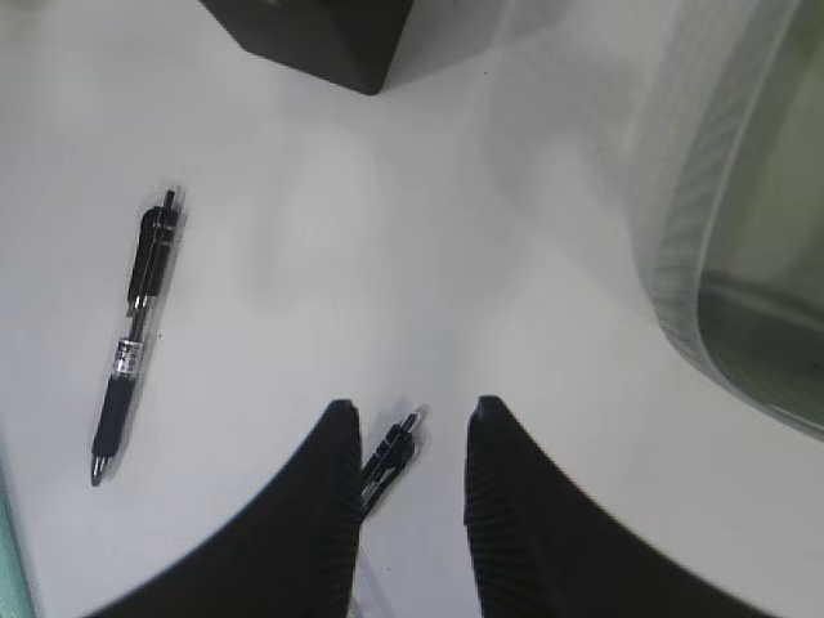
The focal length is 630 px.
For the arm to point straight at the black pen holder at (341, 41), its up/down shift in the gripper's own frame is 2.3 inches up.
The depth of the black pen holder is 9.2 inches.
The horizontal offset in the image from the tool tip to the black pen holder is 0.8 inches left.
